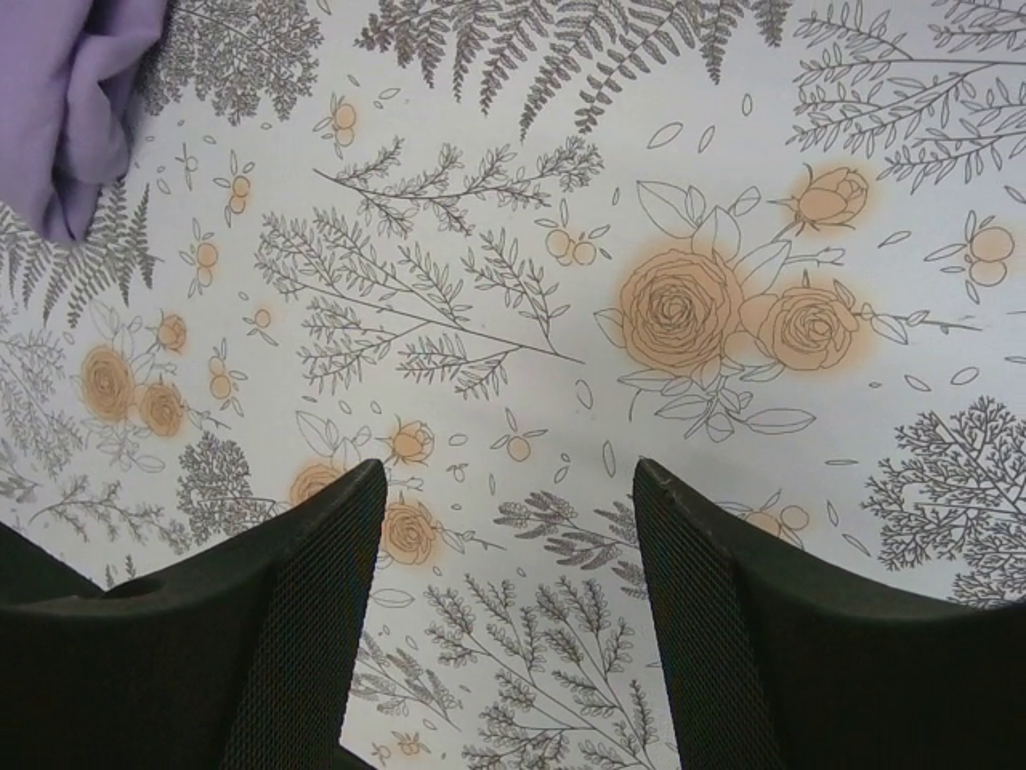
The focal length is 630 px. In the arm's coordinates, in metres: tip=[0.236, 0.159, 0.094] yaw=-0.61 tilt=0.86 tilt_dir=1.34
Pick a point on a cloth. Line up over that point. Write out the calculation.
Cloth: at (69, 52)
Going straight down, the gripper lands at: (602, 426)
Gap right in the picture ≈ -0.223 m
Gap up in the picture ≈ 0.152 m
Picture right, in the arm's axes = (cos(yaw), sin(yaw)) = (cos(-0.61), sin(-0.61)) = (0.820, -0.573)
Picture up, in the arm's axes = (-sin(yaw), cos(yaw)) = (0.573, 0.820)
Move = gap right · picture right + gap up · picture up = -0.223 · (0.820, -0.573) + 0.152 · (0.573, 0.820) = (-0.096, 0.252) m
Target = tip + move = (0.236, 0.159) + (-0.096, 0.252) = (0.140, 0.411) m
Distance to move = √((-0.096)² + 0.252²) = 0.270 m
Already lined up (within 0.02 m)? 0.270 ≥ 0.02, so no
